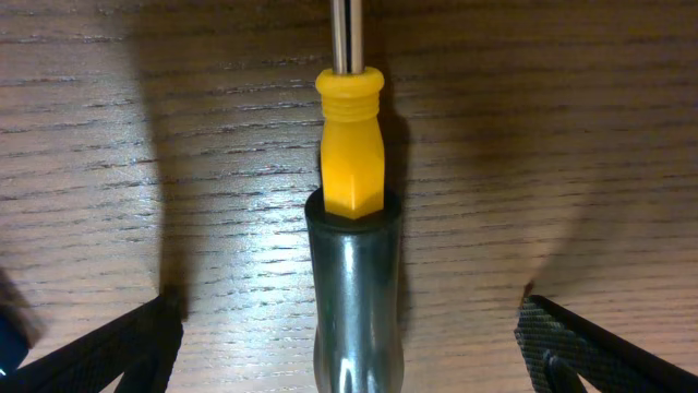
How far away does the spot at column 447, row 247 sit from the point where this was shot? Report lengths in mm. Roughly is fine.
85 mm
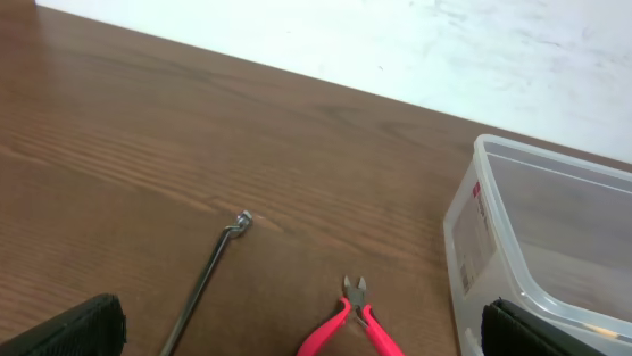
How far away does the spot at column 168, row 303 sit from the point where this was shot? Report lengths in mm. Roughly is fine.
253 mm
